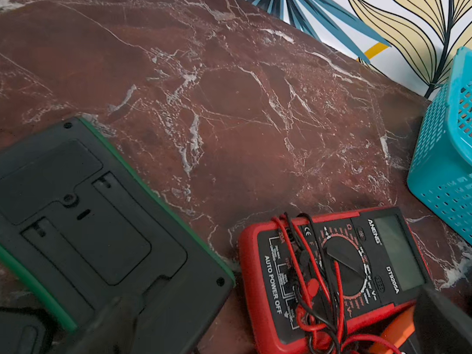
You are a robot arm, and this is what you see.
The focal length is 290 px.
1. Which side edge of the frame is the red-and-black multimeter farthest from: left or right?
left
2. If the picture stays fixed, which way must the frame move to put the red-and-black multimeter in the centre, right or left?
right
